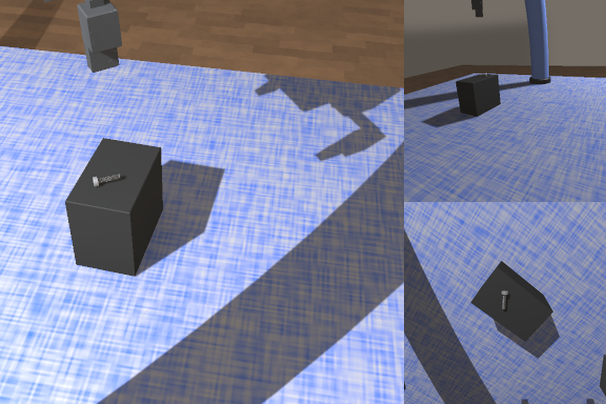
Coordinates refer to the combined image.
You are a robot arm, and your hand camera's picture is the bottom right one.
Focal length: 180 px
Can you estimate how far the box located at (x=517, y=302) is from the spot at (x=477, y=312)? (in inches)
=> About 5.2in.
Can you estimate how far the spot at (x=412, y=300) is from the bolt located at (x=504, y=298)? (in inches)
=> About 8.2in.
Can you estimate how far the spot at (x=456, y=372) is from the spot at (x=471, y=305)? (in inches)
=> About 6.6in.
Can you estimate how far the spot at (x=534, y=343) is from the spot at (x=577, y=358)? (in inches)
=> About 4.1in.
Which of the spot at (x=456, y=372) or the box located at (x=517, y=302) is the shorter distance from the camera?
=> The box located at (x=517, y=302).
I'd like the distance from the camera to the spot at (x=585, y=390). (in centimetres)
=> About 41.4cm.
